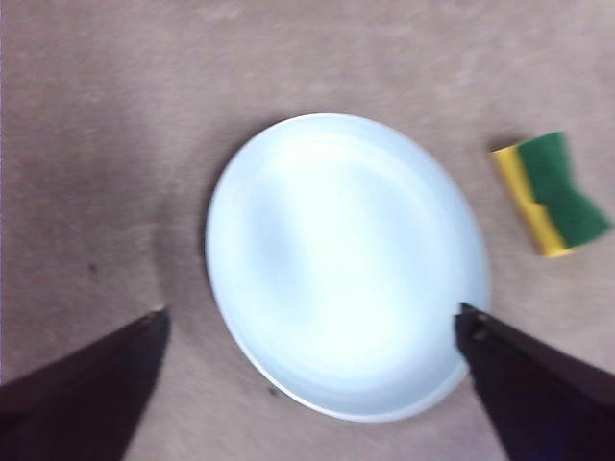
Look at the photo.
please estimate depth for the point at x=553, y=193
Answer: 37 cm
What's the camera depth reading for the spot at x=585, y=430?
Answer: 8 cm
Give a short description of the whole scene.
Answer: A pale, light-blue oval-looking dish rests on a rough brownish-grey surface. A small green and yellow object lies to its right, and two dark, blurry gripper fingers reach in from the lower corners.
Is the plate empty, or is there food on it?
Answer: Empty
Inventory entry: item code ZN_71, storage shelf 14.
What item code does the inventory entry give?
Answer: ZN_71
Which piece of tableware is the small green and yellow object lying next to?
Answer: Plate
